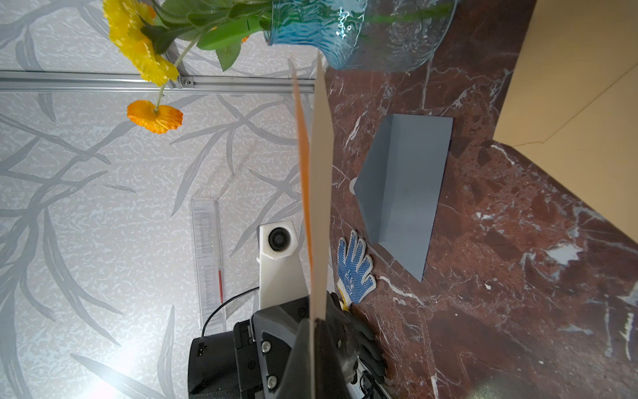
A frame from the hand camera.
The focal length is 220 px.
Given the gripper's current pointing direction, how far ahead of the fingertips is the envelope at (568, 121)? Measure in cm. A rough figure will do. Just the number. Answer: 12
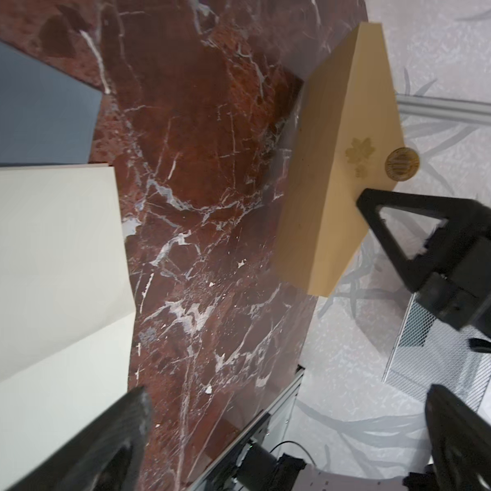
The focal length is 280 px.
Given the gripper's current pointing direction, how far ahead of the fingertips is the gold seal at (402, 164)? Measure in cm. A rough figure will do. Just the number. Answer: 15
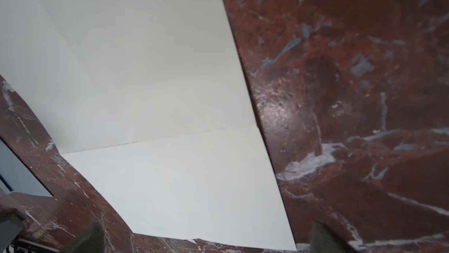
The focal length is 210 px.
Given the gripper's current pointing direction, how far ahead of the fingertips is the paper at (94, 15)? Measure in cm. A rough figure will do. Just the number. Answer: 6
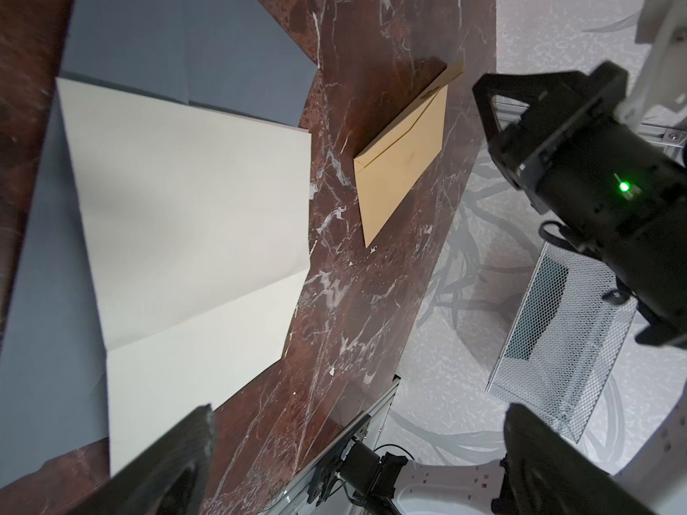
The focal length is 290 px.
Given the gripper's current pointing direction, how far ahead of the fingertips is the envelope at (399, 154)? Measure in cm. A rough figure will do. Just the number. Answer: 29
